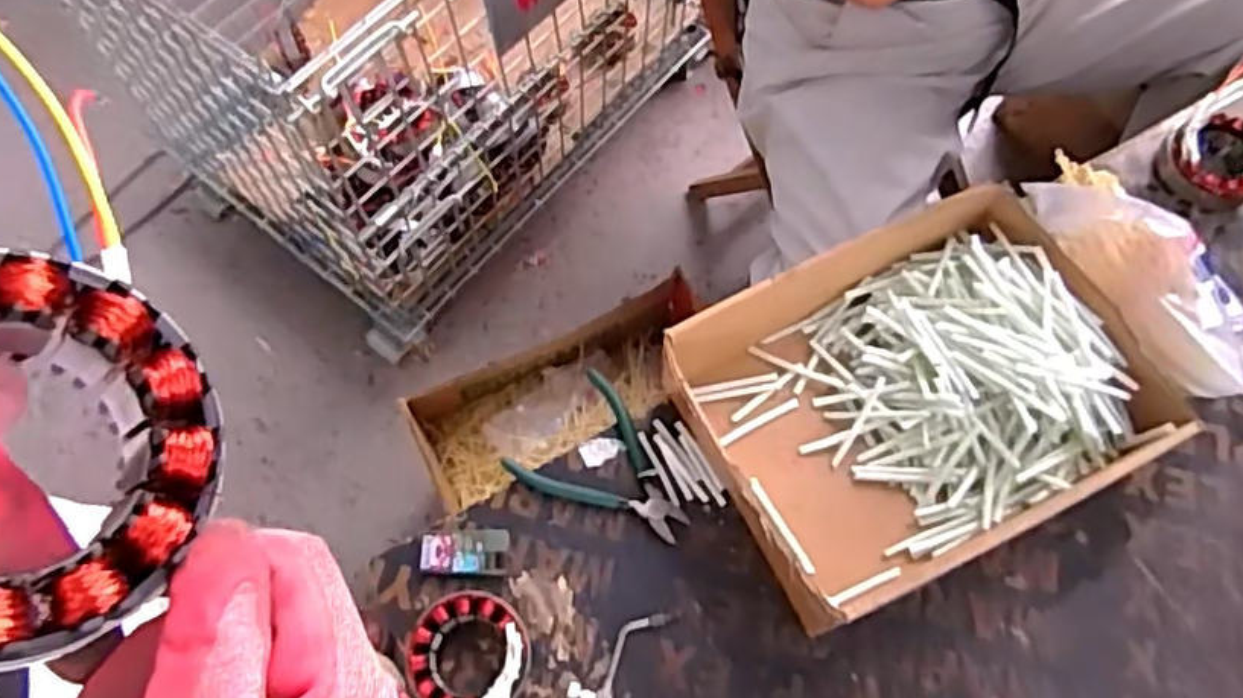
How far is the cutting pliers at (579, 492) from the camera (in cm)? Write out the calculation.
Edges: (502, 459), (675, 542)
True span parallel to the image plane ≈ 15.5 cm
Apparent span = √((675 - 502)² + (542 - 459)²) = 192 px
Focal length ≈ 890 px
Depth = focal length · true span / apparent span = 890 · 15.5 / 192 = 71.8 cm
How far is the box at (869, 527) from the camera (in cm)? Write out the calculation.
Edges: (728, 494), (1103, 297)
True span parallel to the image plane ≈ 33.4 cm
Apparent span = √((1103 - 728)² + (494 - 297)²) = 424 px
Depth = focal length · true span / apparent span = 890 · 33.4 / 424 = 70.1 cm
